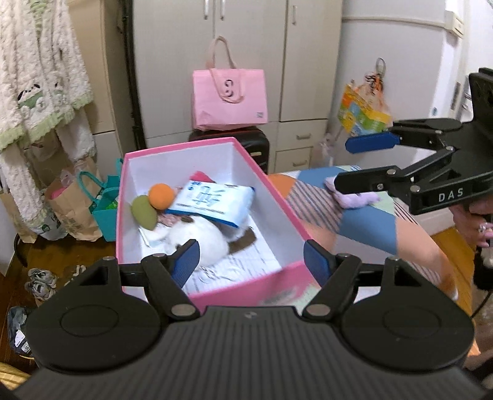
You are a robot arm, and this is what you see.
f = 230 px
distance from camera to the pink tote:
36.1 inches.
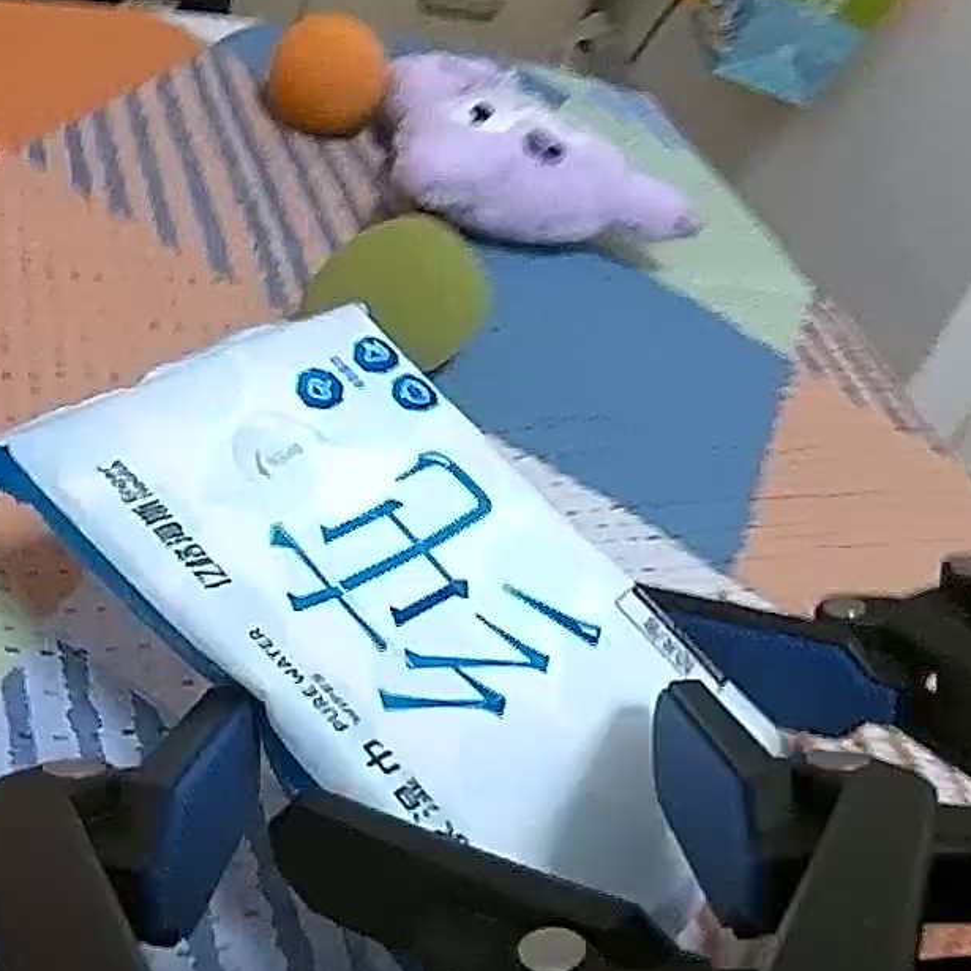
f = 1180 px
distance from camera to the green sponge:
11.7 inches.
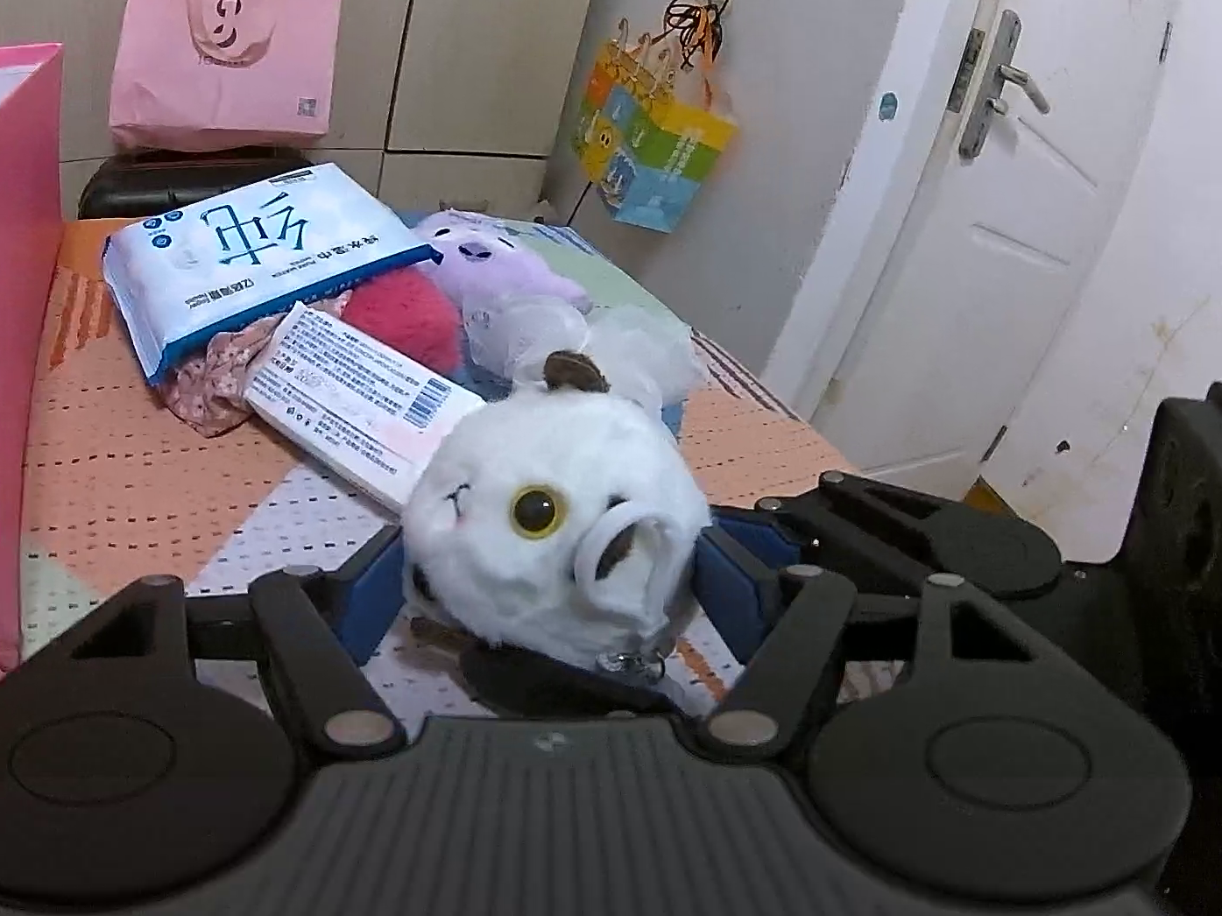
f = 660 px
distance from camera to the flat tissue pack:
7.7 inches.
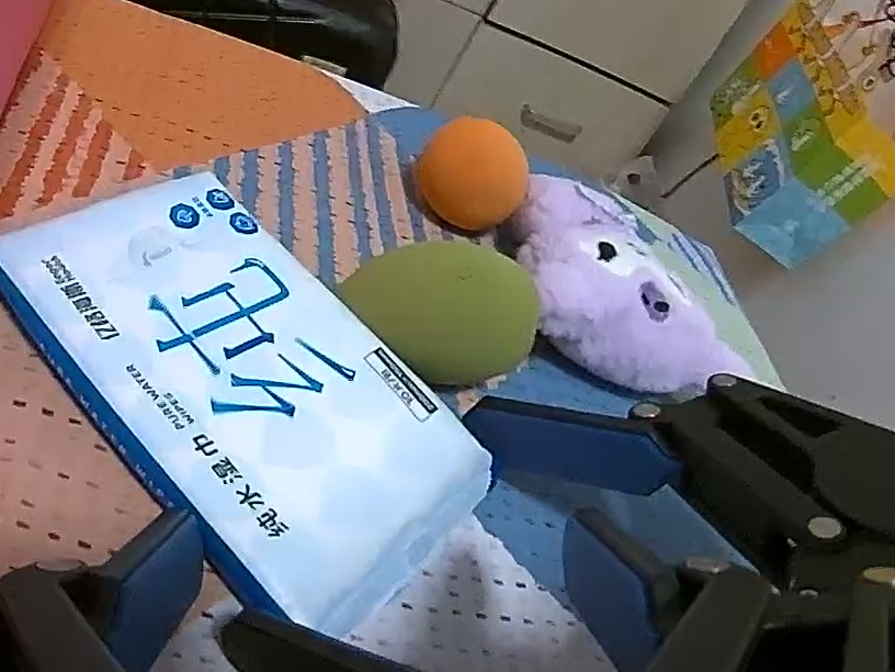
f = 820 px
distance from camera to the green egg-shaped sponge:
8.3 inches.
